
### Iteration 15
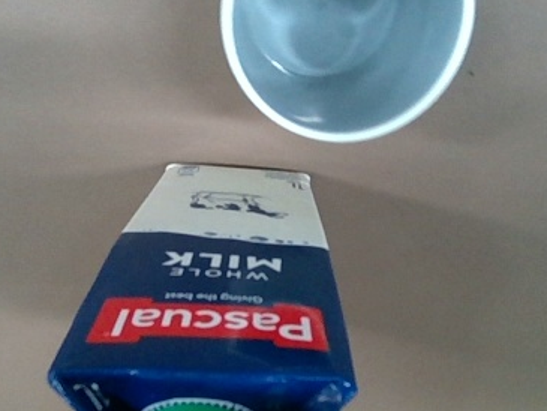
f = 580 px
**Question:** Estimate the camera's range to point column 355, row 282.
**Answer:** ~0.335 m.


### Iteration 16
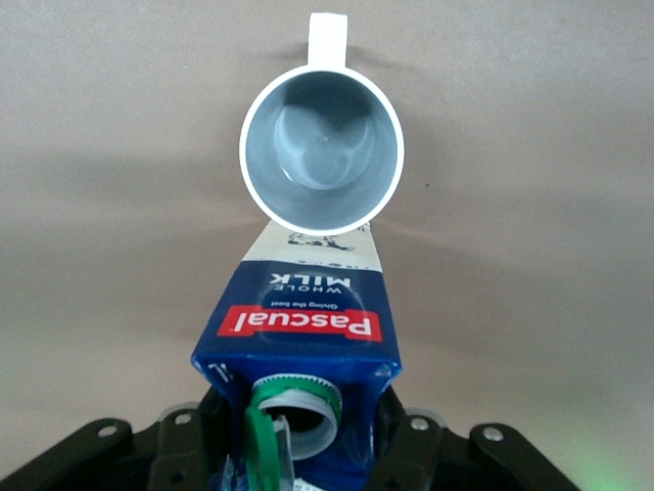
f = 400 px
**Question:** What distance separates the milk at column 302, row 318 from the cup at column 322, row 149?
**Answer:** ~0.161 m.

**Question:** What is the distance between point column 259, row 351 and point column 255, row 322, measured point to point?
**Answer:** ~0.018 m.

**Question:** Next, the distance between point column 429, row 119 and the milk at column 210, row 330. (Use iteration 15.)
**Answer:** ~0.196 m.

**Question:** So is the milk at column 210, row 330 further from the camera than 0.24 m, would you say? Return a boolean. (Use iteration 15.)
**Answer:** False

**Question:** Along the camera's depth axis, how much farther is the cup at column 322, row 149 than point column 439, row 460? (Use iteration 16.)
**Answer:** ~0.176 m.

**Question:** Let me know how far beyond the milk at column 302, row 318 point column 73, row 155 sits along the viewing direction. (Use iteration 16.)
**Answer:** ~0.134 m.

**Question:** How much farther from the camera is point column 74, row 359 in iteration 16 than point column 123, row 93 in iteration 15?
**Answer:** 0.058 m.

